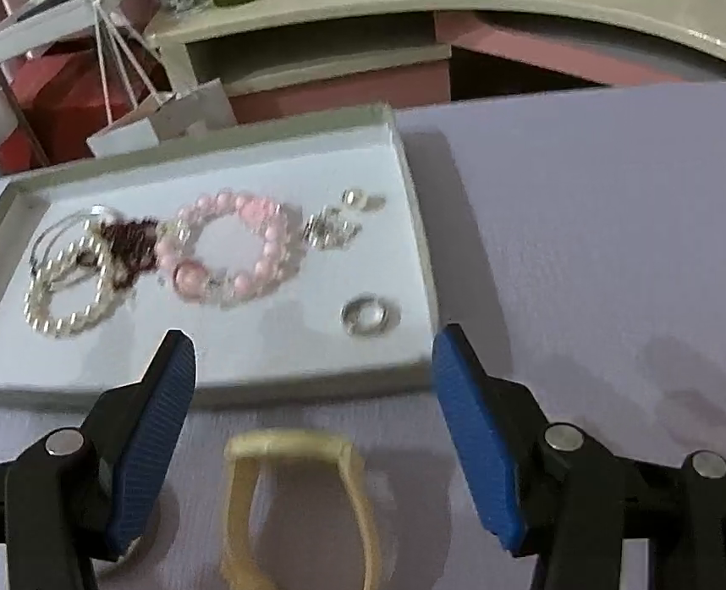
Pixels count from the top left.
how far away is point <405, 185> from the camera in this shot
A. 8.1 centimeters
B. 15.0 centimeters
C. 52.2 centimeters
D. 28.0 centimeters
D
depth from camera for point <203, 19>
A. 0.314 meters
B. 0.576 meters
B
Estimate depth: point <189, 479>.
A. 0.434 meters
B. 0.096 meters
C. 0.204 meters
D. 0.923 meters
C
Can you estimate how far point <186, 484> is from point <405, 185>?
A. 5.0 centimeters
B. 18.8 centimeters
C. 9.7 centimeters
B
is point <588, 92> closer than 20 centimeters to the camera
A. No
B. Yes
A
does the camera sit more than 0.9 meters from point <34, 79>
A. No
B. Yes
A
